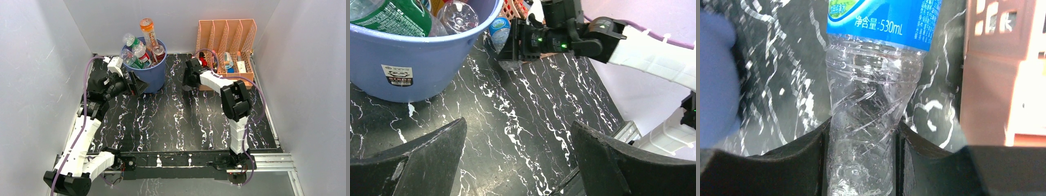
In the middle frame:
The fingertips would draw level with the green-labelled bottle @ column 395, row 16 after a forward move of 2.7 inches.
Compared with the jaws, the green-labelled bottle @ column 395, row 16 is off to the left.
